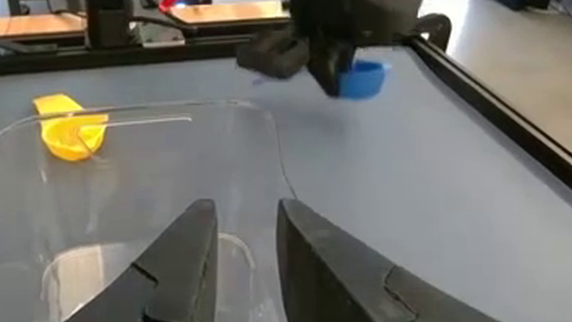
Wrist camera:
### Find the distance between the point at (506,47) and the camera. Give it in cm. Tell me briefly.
Along the camera's viewing axis, the point at (506,47) is 285.5 cm out.

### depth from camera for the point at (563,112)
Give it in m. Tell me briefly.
The depth of the point at (563,112) is 2.344 m.

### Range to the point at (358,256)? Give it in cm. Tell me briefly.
The point at (358,256) sits 8.3 cm from the camera.

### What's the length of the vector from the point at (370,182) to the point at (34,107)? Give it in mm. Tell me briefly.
From the point at (370,182) to the point at (34,107) it is 321 mm.

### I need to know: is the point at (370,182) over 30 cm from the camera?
yep

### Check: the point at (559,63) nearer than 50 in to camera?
nope

